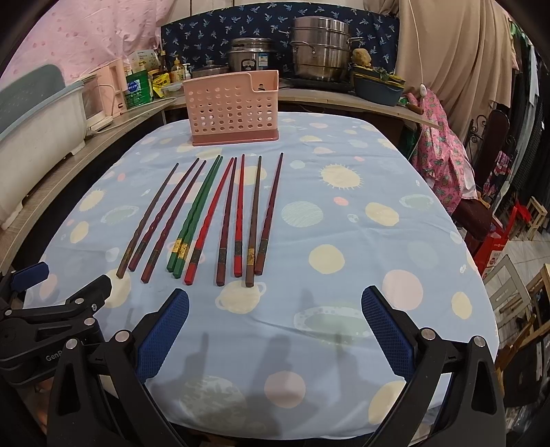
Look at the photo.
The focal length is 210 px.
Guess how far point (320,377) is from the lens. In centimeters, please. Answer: 13.0
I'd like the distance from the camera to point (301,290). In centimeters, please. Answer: 18.5
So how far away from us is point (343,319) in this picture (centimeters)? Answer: 16.3
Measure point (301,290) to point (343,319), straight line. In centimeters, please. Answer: 4.6
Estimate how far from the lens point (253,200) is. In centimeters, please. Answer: 26.8
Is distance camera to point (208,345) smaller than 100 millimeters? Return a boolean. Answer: False
